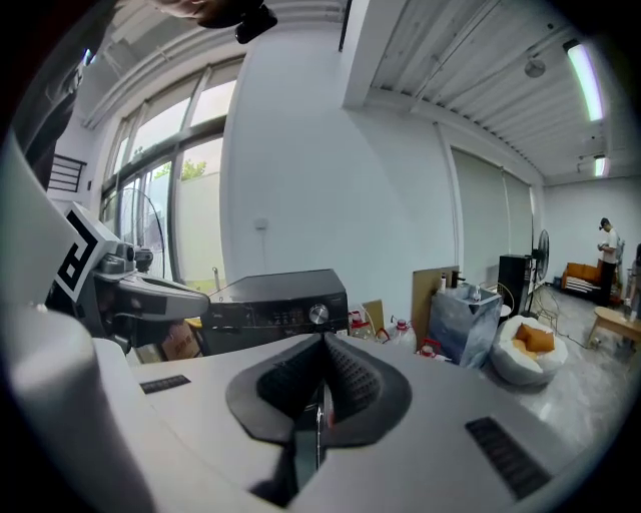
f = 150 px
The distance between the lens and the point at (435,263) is 1.39 m.
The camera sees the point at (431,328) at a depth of 1.35 m.
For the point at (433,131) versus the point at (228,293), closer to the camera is the point at (228,293).
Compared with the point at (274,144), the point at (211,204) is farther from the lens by 0.28 m.
